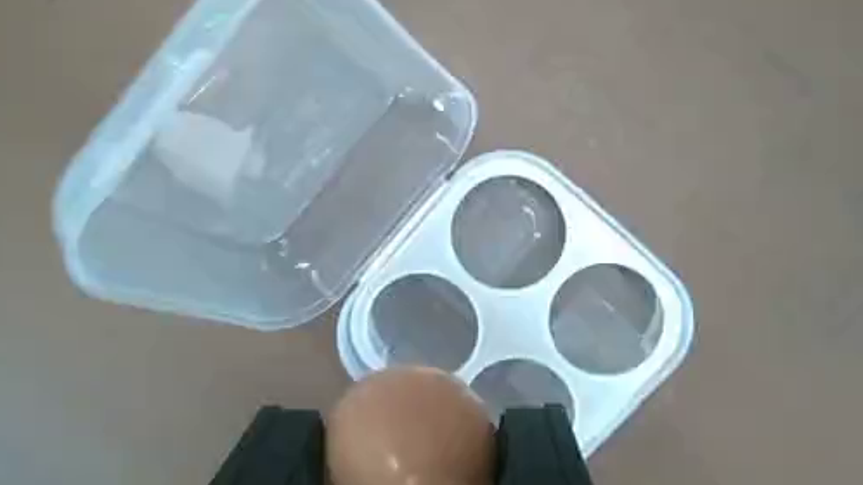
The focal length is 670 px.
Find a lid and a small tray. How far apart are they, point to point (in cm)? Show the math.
Lid: pixel (286, 127), depth ≈ 20.8 cm
Small tray: pixel (267, 175), depth ≈ 21.7 cm
Difference in the image plane ≈ 1.7 cm
Depth difference = 21.7 - 20.8 = 0.9 cm
Straight-line distance = √(difference in the image plane² + depth difference²) = √(1.7² + 0.9²) = 1.9 cm
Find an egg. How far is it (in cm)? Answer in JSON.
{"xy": [409, 484], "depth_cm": 12.5}
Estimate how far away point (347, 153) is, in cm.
23.2
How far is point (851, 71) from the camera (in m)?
0.254
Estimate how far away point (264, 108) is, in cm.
19.3
